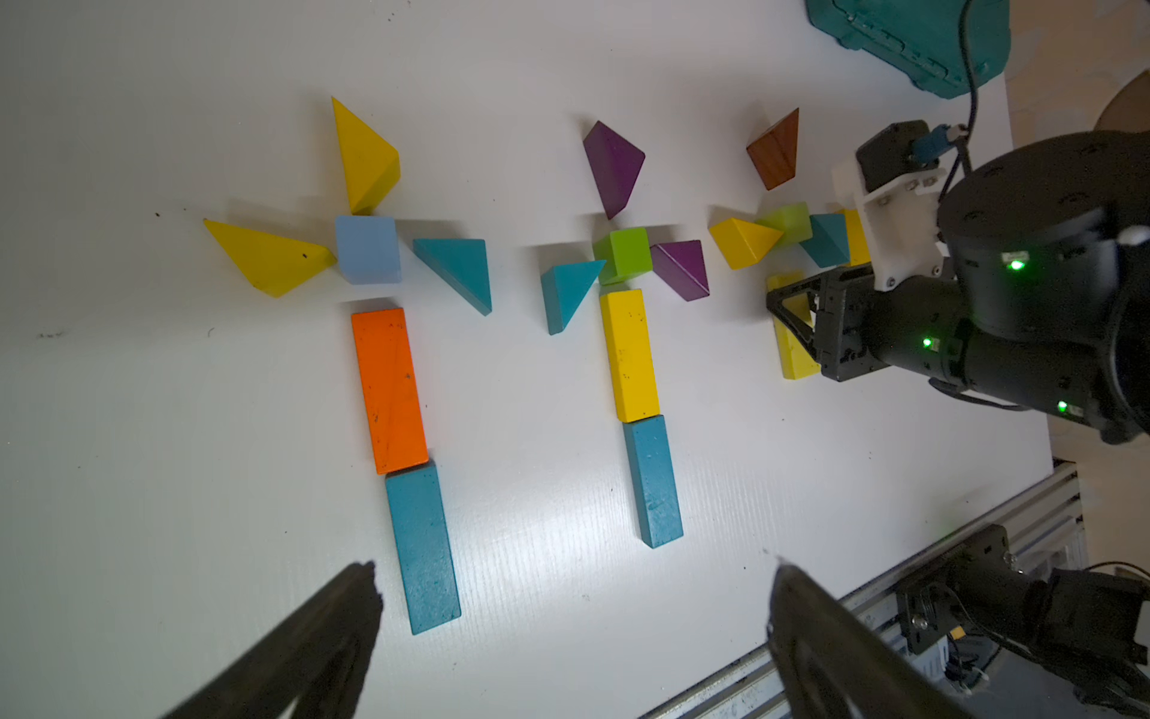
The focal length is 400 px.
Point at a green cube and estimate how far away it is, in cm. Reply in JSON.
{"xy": [625, 248], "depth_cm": 27.9}
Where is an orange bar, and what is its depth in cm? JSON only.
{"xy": [377, 328], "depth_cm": 23.5}
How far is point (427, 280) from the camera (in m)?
0.259
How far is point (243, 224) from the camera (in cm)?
22.5
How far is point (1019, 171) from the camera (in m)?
0.164
